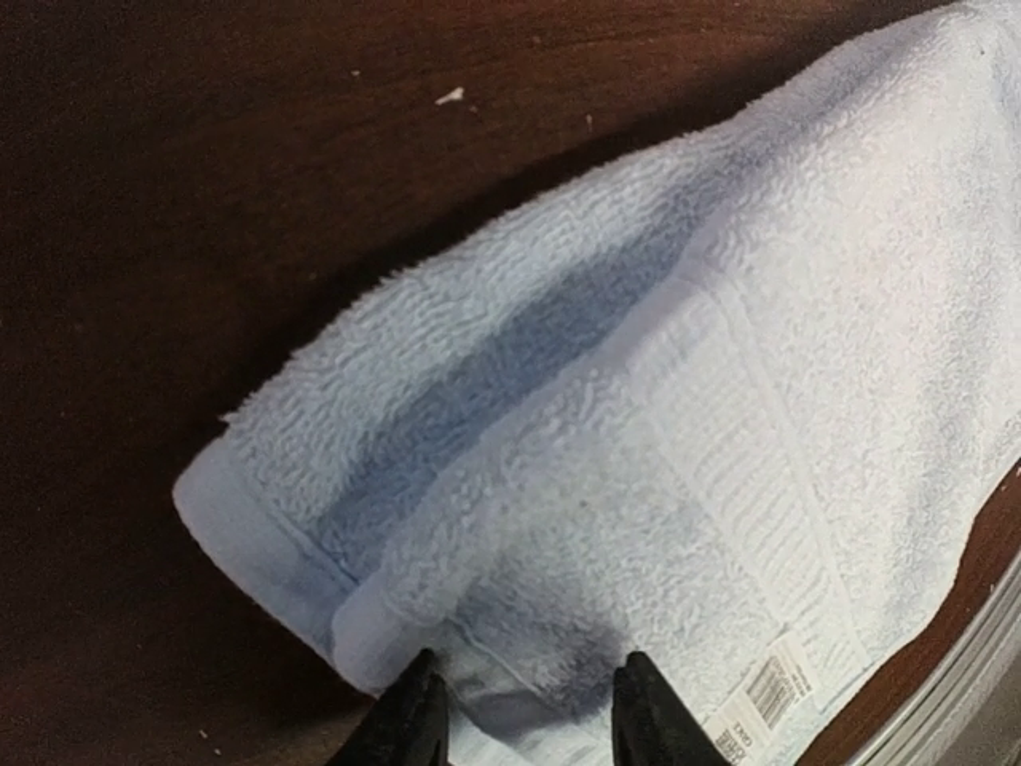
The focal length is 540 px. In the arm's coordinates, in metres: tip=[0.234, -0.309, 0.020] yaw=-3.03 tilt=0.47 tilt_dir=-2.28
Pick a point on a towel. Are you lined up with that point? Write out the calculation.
Towel: at (689, 415)
Where the gripper would land: (529, 676)
Offset right in the image: about 0.028 m
Offset up in the image: about 0.050 m
Image right, in the arm's axes = (cos(yaw), sin(yaw)) = (cos(-3.03), sin(-3.03)) = (-0.994, -0.111)
Image up, in the arm's axes = (-sin(yaw), cos(yaw)) = (0.111, -0.994)
Move = offset right * image right + offset up * image up = 0.028 * (-0.994, -0.111) + 0.050 * (0.111, -0.994) = (-0.022, -0.053) m
New position = tip + move = (0.234, -0.309) + (-0.022, -0.053) = (0.212, -0.362) m
Length of the move = sqrt((-0.022)^2 + (-0.053)^2) = 0.057 m
Lined up (within 0.02 m)? 0.057 >= 0.02, so no
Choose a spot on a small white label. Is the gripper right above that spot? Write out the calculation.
Small white label: at (742, 726)
Where the gripper would land: (529, 676)
Offset right in the image: about 0.058 m
Offset up in the image: about -0.035 m
Image right, in the arm's axes = (cos(yaw), sin(yaw)) = (cos(-3.03), sin(-3.03)) = (-0.994, -0.111)
Image up, in the arm's axes = (-sin(yaw), cos(yaw)) = (0.111, -0.994)
Move = offset right * image right + offset up * image up = 0.058 * (-0.994, -0.111) + (-0.035) * (0.111, -0.994) = (-0.062, 0.028) m
New position = tip + move = (0.234, -0.309) + (-0.062, 0.028) = (0.172, -0.281) m
Length of the move = sqrt((-0.062)^2 + 0.028^2) = 0.068 m
Lined up (within 0.02 m)? 0.068 >= 0.02, so no
